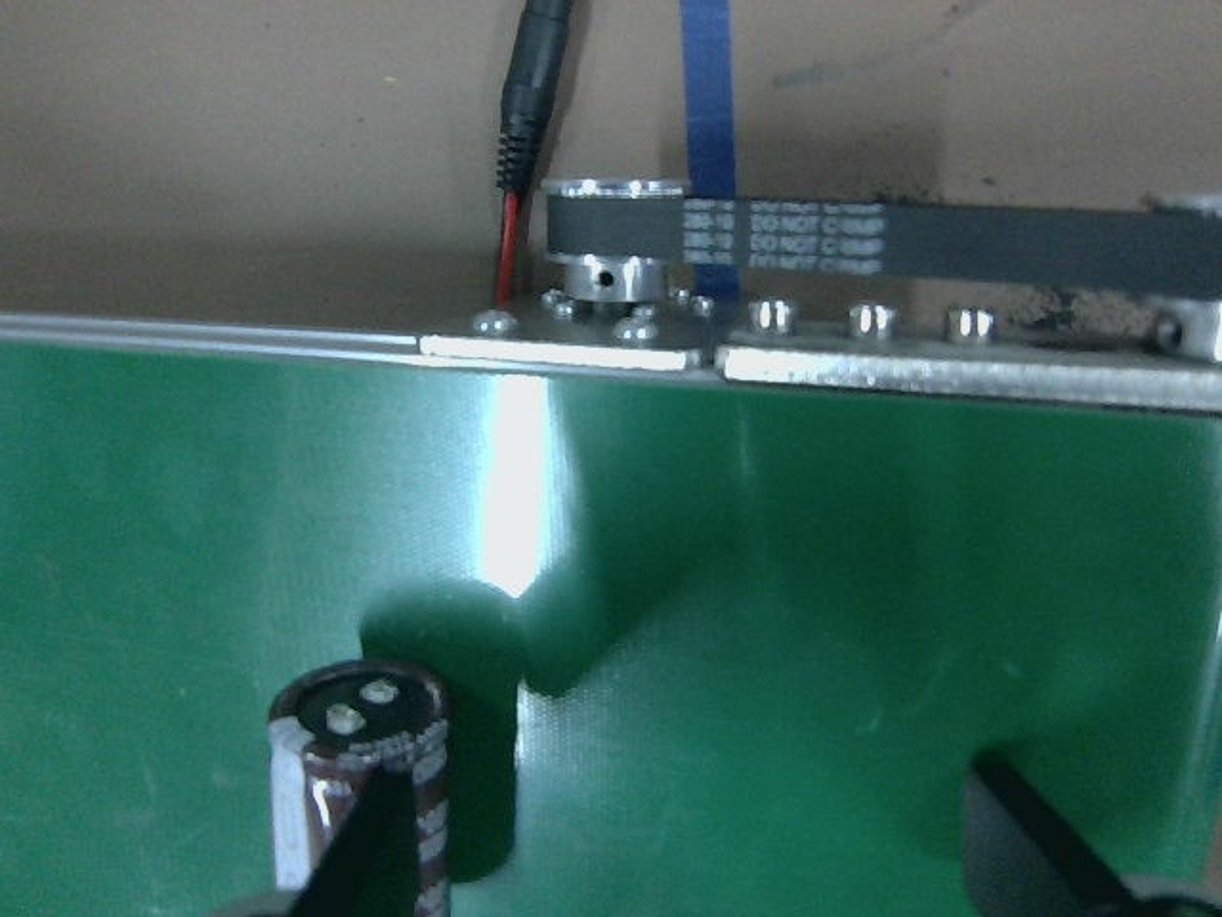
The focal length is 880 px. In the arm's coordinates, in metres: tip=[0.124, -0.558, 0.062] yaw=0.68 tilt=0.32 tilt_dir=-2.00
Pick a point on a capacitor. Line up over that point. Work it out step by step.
Capacitor: at (354, 788)
Going straight down, the gripper lands at: (682, 785)
Gap right in the image ≈ -0.046 m
Gap up in the image ≈ 0.014 m
Image right, in the arm's axes = (cos(yaw), sin(yaw)) = (cos(0.68), sin(0.68)) = (0.778, 0.629)
Image up, in the arm's axes = (-sin(yaw), cos(yaw)) = (-0.629, 0.778)
Move = gap right · image right + gap up · image up = -0.046 · (0.778, 0.629) + 0.014 · (-0.629, 0.778) = (-0.045, -0.018) m
New position = tip + move = (0.124, -0.558) + (-0.045, -0.018) = (0.079, -0.576) m
Length of the move = √((-0.045)² + (-0.018)²) = 0.048 m
Lined up to begin with (within 0.02 m)? 0.048 ≥ 0.02, so no
